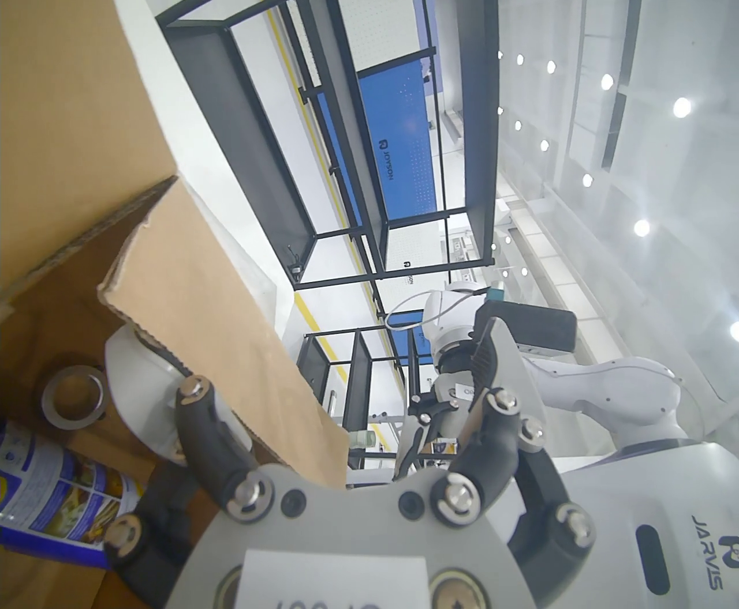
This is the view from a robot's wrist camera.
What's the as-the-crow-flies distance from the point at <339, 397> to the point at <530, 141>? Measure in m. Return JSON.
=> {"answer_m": 6.072}
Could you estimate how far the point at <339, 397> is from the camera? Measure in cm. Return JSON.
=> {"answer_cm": 223.8}
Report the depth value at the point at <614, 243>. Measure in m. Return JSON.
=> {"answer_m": 4.388}
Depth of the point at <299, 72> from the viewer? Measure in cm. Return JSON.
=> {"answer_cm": 224.1}
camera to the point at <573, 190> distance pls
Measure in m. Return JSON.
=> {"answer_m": 4.877}
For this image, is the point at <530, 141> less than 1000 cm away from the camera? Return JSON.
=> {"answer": true}
